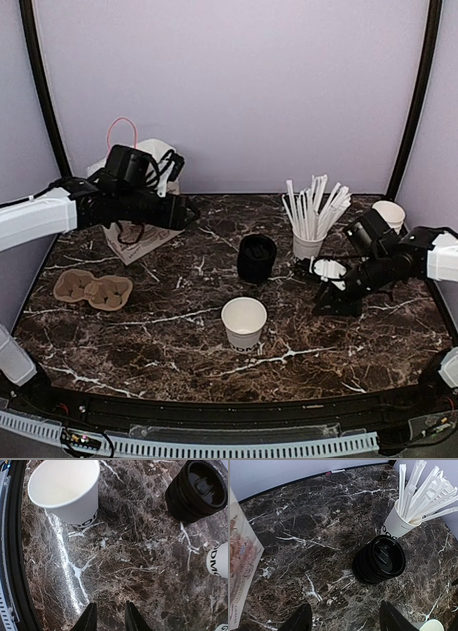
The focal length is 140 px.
Tool tip moves 10 cm along its heading. Still short of the paper bag at x=232, y=571 afterwards?
no
On which side, left or right, of the fingers is the paper bag at x=232, y=571?
left
